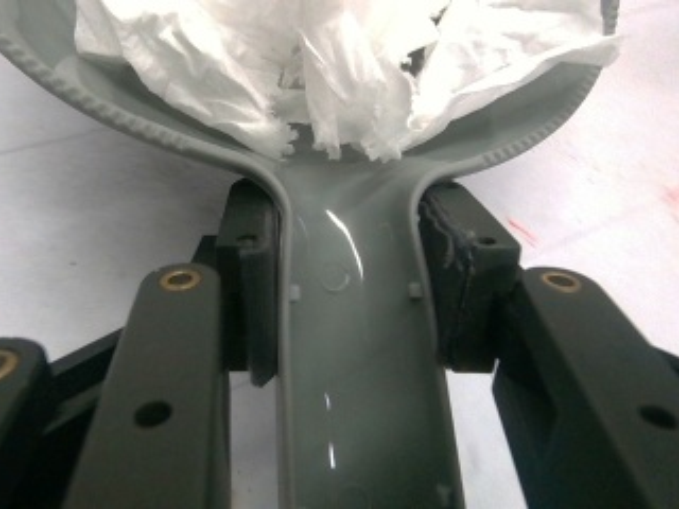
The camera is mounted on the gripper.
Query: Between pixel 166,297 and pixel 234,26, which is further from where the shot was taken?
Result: Farther: pixel 234,26
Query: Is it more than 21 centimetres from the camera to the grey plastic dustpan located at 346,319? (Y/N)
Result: N
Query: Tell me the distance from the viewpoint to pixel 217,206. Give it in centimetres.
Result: Its depth is about 14.4 centimetres.
